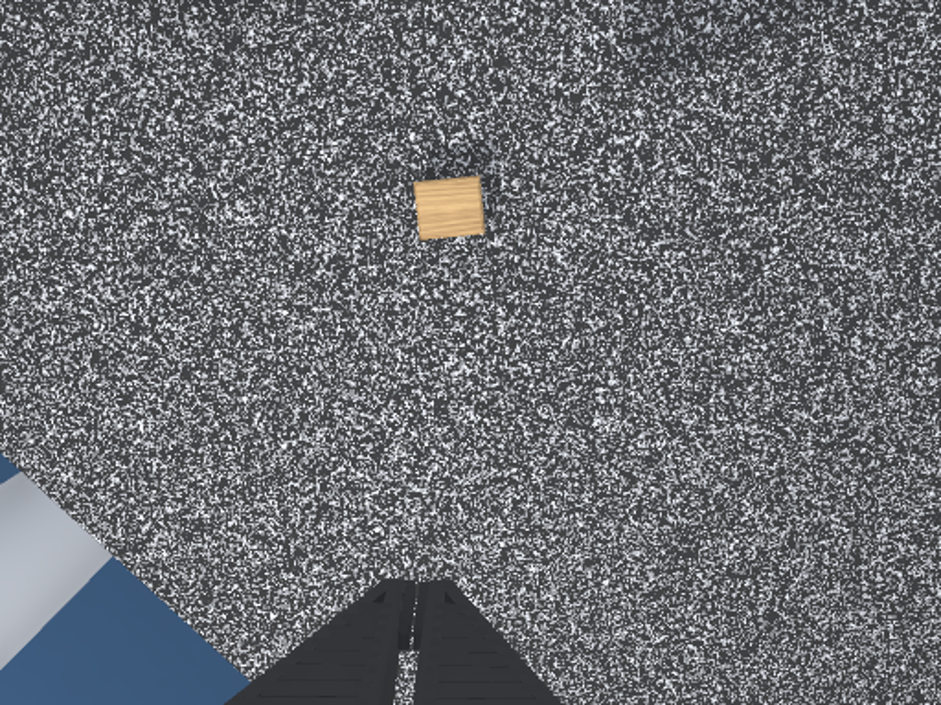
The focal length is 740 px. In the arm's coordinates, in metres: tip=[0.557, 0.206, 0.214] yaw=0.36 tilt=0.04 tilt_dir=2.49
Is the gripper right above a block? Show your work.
Block: at (449, 208)
Spot straight below the gripper: (460, 344)
Gap right in the image ~ -0.004 m
Gap up in the image ~ 0.066 m
Image right, in the arm's axes = (cos(yaw), sin(yaw)) = (cos(0.36), sin(0.36)) = (0.936, 0.352)
Image up, in the arm's axes = (-sin(yaw), cos(yaw)) = (-0.352, 0.936)
Move = gap right * image right + gap up * image up = -0.004 * (0.936, 0.352) + 0.066 * (-0.352, 0.936) = (-0.027, 0.060) m
Goal = tip + move = (0.557, 0.206) + (-0.027, 0.060) = (0.530, 0.266) m
Length of the move = sqrt((-0.027)**2 + 0.060**2) = 0.066 m
Lined up (within 0.02 m)? 0.066 >= 0.02, so no
